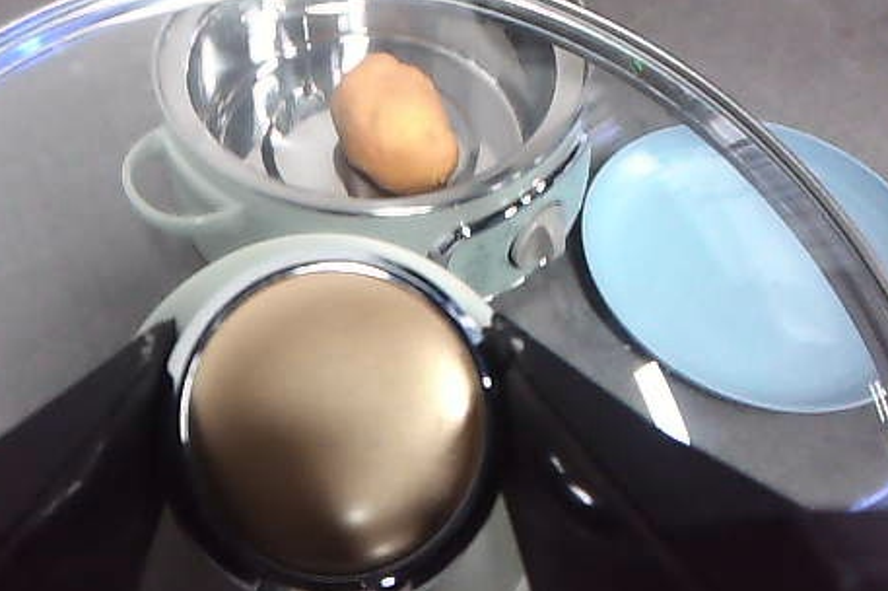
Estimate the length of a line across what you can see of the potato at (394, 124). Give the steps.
Real span: about 6.0 cm
Edge pixels: (343, 144), (442, 106)
Span in pixels = sqrt((442 - 343)^2 + (144 - 106)^2) = 106 px
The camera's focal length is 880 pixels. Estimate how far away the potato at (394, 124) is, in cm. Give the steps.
Depth = focal length * real span / span in pixels = 880 * 6.0 / 106 = 49.8 cm
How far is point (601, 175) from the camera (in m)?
0.561
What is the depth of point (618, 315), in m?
0.497
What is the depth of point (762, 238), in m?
0.539
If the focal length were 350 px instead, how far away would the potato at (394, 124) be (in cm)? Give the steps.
Depth = focal length * real span / span in pixels = 350 * 6.0 / 106 = 19.8 cm
